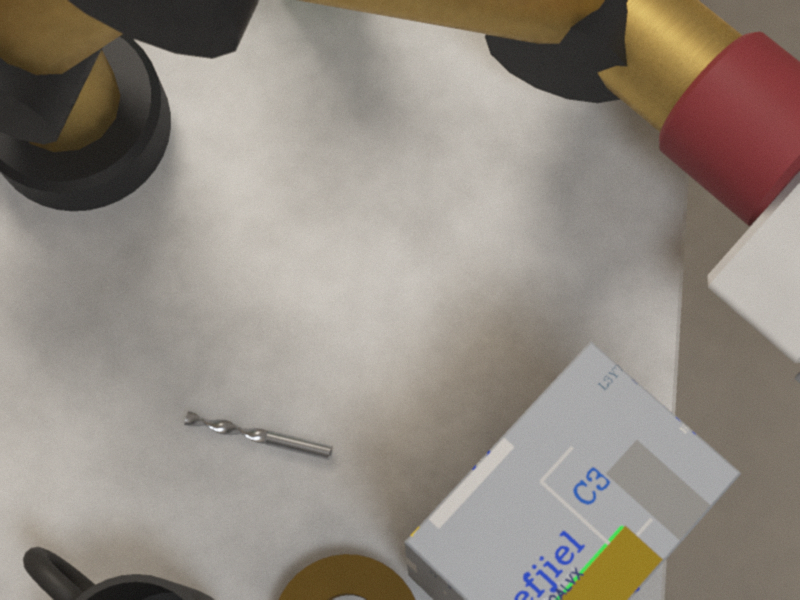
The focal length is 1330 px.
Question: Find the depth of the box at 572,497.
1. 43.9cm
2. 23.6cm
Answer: 1

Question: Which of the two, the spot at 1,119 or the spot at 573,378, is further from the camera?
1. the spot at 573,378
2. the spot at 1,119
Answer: 2

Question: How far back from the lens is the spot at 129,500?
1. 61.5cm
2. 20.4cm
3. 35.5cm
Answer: 1

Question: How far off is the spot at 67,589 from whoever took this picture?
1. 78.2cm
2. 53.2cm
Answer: 2

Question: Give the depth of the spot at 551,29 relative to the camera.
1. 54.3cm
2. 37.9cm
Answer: 1

